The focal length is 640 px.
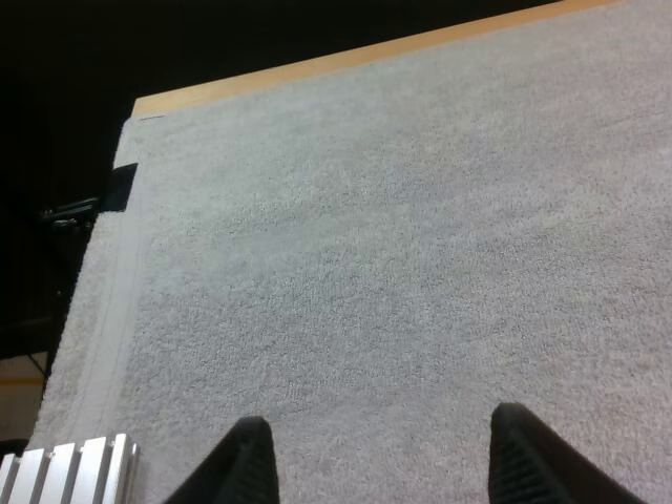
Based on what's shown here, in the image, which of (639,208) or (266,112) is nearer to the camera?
(639,208)

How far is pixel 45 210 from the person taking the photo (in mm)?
616

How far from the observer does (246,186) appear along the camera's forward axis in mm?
555

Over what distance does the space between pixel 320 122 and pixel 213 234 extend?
16.3cm

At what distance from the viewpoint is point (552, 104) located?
0.548 meters

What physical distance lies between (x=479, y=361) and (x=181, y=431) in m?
0.184

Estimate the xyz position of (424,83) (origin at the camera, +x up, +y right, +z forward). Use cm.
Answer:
(17.3, 7.3, 61.6)

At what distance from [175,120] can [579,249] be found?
0.430 metres

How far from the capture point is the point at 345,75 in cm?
66.0

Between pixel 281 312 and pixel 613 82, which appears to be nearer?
pixel 281 312

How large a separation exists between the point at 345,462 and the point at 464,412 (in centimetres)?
7.2

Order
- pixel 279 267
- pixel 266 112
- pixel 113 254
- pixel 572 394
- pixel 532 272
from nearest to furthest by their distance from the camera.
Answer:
pixel 572 394
pixel 532 272
pixel 279 267
pixel 113 254
pixel 266 112

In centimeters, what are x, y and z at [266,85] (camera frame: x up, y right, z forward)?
(18.8, -8.7, 67.9)

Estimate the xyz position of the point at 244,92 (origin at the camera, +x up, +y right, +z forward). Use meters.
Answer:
(0.180, -0.110, 0.677)

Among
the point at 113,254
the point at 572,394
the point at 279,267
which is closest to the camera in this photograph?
the point at 572,394

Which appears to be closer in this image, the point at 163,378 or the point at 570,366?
the point at 570,366

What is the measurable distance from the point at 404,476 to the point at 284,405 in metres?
0.087

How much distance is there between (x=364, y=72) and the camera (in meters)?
0.653

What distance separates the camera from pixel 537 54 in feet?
2.005

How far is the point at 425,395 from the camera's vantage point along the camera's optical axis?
372 mm

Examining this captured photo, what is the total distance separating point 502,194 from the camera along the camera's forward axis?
0.480m

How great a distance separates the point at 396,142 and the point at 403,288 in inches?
6.85

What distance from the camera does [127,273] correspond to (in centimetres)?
50.4
